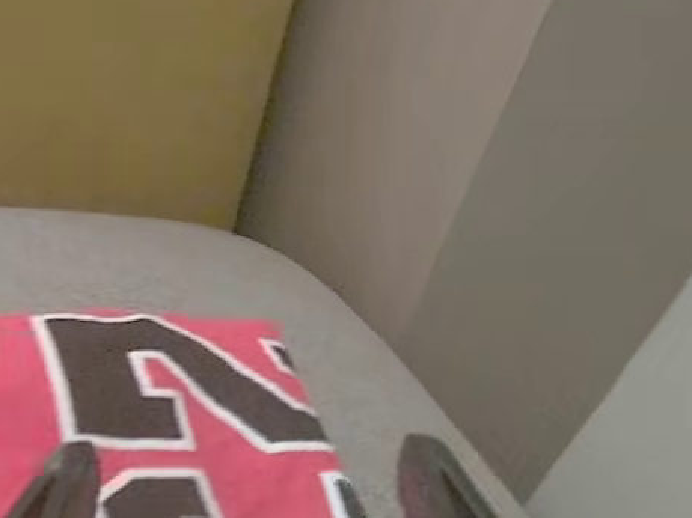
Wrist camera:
The distance from the surface at (686, 119) to the surface at (324, 170) is 21 cm.
The surface at (686, 119) is at a depth of 46 cm.
Comparing the surface at (324, 170) and the surface at (18, 279), the more distant object is the surface at (324, 170).
The surface at (582, 262) and the surface at (18, 279) sit about 34 cm from each other.
The depth of the surface at (361, 300) is 47 cm.
Looking at the surface at (582, 262) and the surface at (546, 18), the one further back is the surface at (582, 262).
The camera is separated from the surface at (175, 169) by 50 cm.
The surface at (546, 18) and the surface at (175, 169) are 24 cm apart.
